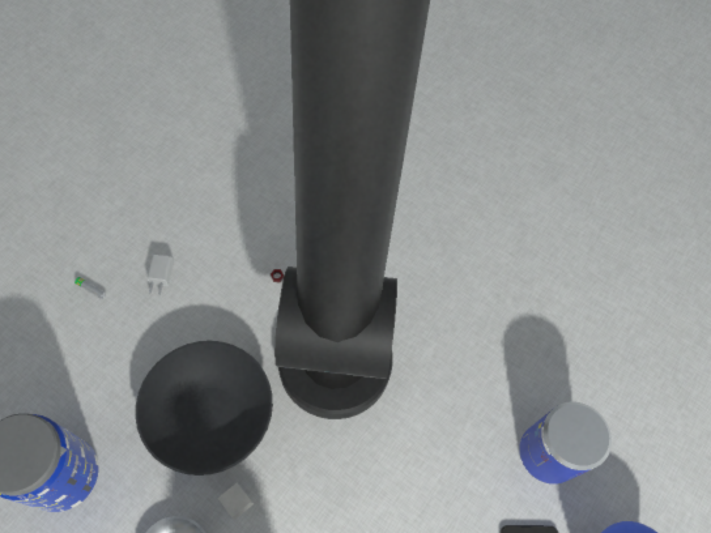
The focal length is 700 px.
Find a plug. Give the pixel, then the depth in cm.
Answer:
[160, 271], 91.3 cm

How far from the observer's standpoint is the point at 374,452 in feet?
2.775

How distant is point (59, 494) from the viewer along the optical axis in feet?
2.410

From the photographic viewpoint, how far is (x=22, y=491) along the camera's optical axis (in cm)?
67.9

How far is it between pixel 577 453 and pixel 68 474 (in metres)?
0.540

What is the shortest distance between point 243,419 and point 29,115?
1.881 ft

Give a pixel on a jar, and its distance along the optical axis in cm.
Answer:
[37,463], 69.0 cm

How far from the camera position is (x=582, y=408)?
76.8cm

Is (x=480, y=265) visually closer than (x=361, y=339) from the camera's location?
No

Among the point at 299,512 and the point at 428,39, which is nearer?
the point at 299,512

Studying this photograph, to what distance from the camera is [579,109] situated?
108.1cm

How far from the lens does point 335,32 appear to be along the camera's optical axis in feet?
1.295

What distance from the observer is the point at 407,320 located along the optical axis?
0.921m

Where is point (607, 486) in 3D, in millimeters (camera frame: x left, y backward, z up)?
(-302, -841, -264)

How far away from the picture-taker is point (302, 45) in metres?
0.418

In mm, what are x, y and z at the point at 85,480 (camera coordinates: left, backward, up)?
(305, -777, -241)

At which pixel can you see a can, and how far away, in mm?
(565, 443), 750 mm

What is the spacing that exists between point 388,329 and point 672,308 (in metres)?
0.461

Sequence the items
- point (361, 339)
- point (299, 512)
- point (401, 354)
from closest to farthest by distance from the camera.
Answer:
point (361, 339)
point (299, 512)
point (401, 354)

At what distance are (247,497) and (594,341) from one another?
483 mm
